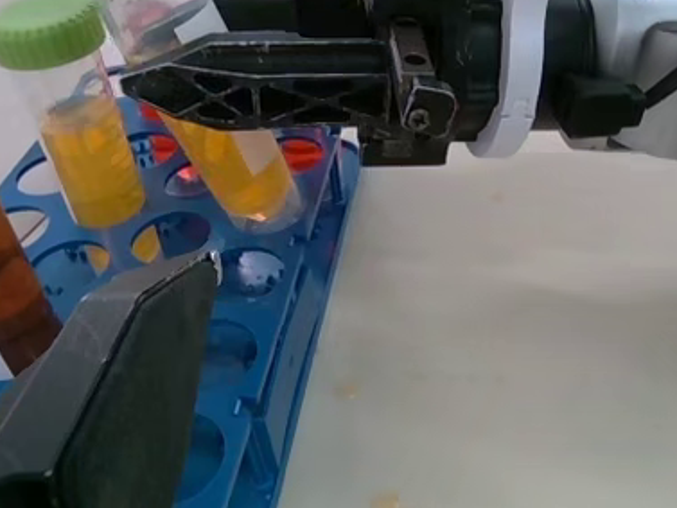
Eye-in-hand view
(1) What's the camera depth reading for the spot at pixel column 633, row 87?
Solution: About 0.20 m
(2) 0.093 m — is the spot at pixel column 272, row 67 closer than that to the camera? Yes or no?
Solution: No
(3) depth of the spot at pixel column 76, row 175
Solution: About 0.26 m
(4) Which sits further from the lens, the spot at pixel column 363, row 99 or the spot at pixel column 516, row 291?
Solution: The spot at pixel column 516, row 291
(5) If I'm looking through this camera, how far away is the spot at pixel column 255, row 94?
Solution: About 0.20 m
(6) From this vantage point, how far off is the spot at pixel column 419, row 133?
Solution: About 0.20 m
